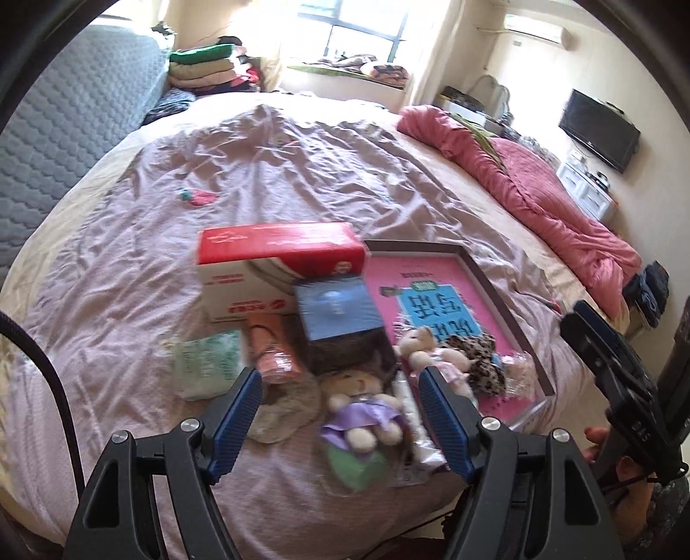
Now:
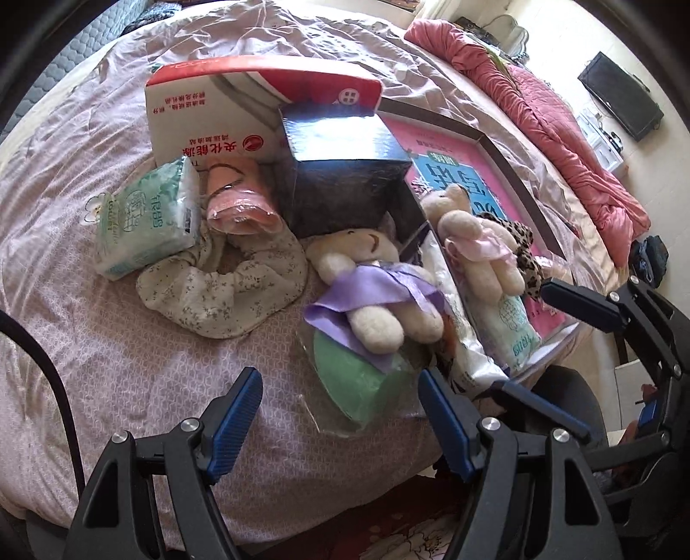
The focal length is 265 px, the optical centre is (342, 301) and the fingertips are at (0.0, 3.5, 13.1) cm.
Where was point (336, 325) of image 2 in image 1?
[337, 438]
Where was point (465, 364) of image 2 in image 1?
[418, 455]
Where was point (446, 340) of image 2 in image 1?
[407, 441]
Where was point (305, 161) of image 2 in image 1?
[315, 339]
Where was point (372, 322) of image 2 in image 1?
[357, 437]
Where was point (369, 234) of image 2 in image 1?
[358, 379]
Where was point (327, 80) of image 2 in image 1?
[326, 257]
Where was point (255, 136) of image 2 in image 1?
[278, 300]
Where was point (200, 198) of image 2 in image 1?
[250, 355]
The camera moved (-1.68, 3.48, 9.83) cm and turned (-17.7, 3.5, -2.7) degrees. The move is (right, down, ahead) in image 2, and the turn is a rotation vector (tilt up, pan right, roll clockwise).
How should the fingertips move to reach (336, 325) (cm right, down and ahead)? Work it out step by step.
Match in image 1: (337, 438)
Lens distortion: too large to triangulate
Depth ≈ 11.8 cm
Right of the camera = (x − centre x) × depth / focal length = (336 − 342) × 11.8 / 265 = -0.3 cm
Down from the camera = (y − centre y) × depth / focal length = (325 − 301) × 11.8 / 265 = 1.1 cm
From the fingertips = (right, down, depth) − fingertips = (-0.3, 1.1, 11.8) − (0.0, 3.5, 13.1) = (-0.3, -2.4, -1.3) cm
Between the fingers? no
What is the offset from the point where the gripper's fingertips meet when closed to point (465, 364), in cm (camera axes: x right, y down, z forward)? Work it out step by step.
Match in image 1: (418, 455)
Lens distortion: large, but it mostly cancels out here
Corrected for the turn = (418, 455) rotated by (17.7, -3.5, 2.7) degrees = (388, 361)
Shift in x = 388 − 465 = -77 px
Pixels from centre = 388 − 342 = 46 px
Depth = (focal length × move right − pixels from centre × move ahead) / shift = (265 × (-1.68) − 46 × 9.83) / (-77) = (-445.2 − 452.18) / (-77) = -897.38 / (-77) = 11.7 cm
Right of the camera ≈ 6.0 cm
Down from the camera ≈ 3.0 cm
From the fingertips = (right, down, depth) − fingertips = (6.0, 3.0, 11.7) − (0.0, 3.5, 13.1) = (6.0, -0.5, -1.4) cm
Between the fingers? no
